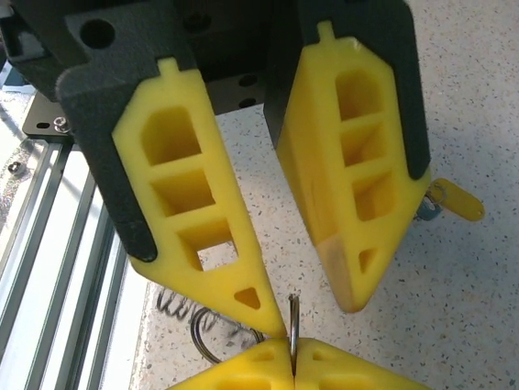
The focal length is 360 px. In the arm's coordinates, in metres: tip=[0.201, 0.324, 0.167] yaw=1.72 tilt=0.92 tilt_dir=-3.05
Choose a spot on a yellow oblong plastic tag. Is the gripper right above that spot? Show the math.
Yellow oblong plastic tag: pixel (445, 193)
Going straight down, the gripper lands at: (277, 382)
Error right in the picture ~ 0.137 m
Error up in the picture ~ 0.143 m
Picture right, in the arm's axes = (cos(yaw), sin(yaw)) = (cos(1.72), sin(1.72)) = (-0.149, 0.989)
Picture up, in the arm's axes = (-sin(yaw), cos(yaw)) = (-0.989, -0.149)
Move = error right * picture right + error up * picture up = 0.137 * (-0.149, 0.989) + 0.143 * (-0.989, -0.149) = (-0.162, 0.114) m
Target = tip + move = (0.201, 0.324) + (-0.162, 0.114) = (0.039, 0.438) m
Distance to move = sqrt((-0.162)**2 + 0.114**2) = 0.198 m
Lined up (within 0.02 m)? 0.198 >= 0.02, so no
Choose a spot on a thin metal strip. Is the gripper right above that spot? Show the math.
Thin metal strip: pixel (47, 335)
Going straight down, the gripper lands at: (277, 382)
Error right in the picture ~ -0.156 m
Error up in the picture ~ 0.030 m
Picture right, in the arm's axes = (cos(yaw), sin(yaw)) = (cos(1.72), sin(1.72)) = (-0.149, 0.989)
Picture up, in the arm's axes = (-sin(yaw), cos(yaw)) = (-0.989, -0.149)
Move = error right * picture right + error up * picture up = -0.156 * (-0.149, 0.989) + 0.030 * (-0.989, -0.149) = (-0.006, -0.159) m
Target = tip + move = (0.201, 0.324) + (-0.006, -0.159) = (0.195, 0.165) m
Distance to move = sqrt((-0.006)**2 + (-0.159)**2) = 0.159 m
Lined up (within 0.02 m)? 0.159 >= 0.02, so no
